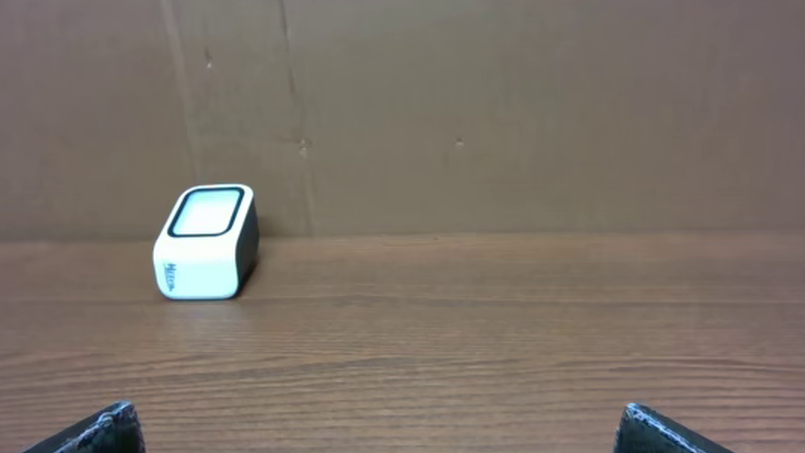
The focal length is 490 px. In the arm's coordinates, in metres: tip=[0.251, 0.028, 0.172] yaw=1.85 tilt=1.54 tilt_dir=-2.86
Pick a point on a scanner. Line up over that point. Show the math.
Scanner: at (205, 240)
Where the gripper would land: below the picture
Offset right in the picture ≈ -0.187 m
Offset up in the picture ≈ 0.383 m
Picture right, in the arm's axes = (cos(yaw), sin(yaw)) = (cos(1.85), sin(1.85)) = (-0.276, 0.961)
Picture up, in the arm's axes = (-sin(yaw), cos(yaw)) = (-0.961, -0.276)
Move = offset right × picture right + offset up × picture up = -0.187 × (-0.276, 0.961) + 0.383 × (-0.961, -0.276) = (-0.316, -0.285) m
Target = tip + move = (0.251, 0.028) + (-0.316, -0.285) = (-0.065, -0.257) m
Length of the move = √((-0.316)² + (-0.285)²) = 0.426 m
Lined up already (within 0.02 m)? 0.426 ≥ 0.02, so no
